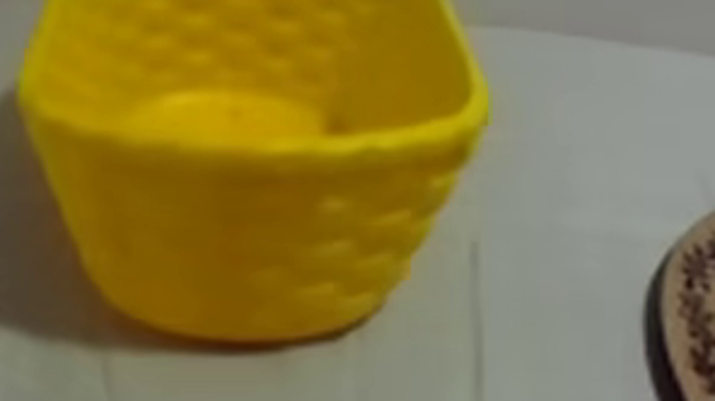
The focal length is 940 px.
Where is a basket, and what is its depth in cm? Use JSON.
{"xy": [252, 88], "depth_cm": 55.5}
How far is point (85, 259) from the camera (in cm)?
40.3
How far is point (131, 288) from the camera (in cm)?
39.0
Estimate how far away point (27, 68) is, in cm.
35.2
